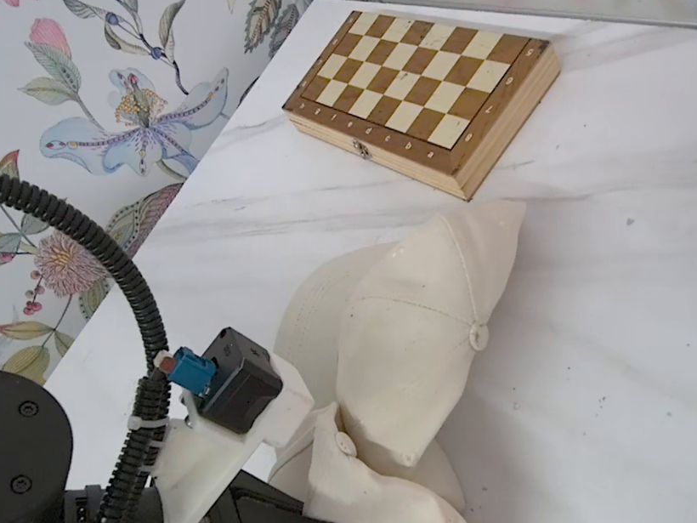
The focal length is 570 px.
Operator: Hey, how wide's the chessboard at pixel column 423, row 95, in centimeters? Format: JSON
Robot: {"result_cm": 12.9}
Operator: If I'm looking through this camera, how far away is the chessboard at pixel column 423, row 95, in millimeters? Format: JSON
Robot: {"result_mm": 464}
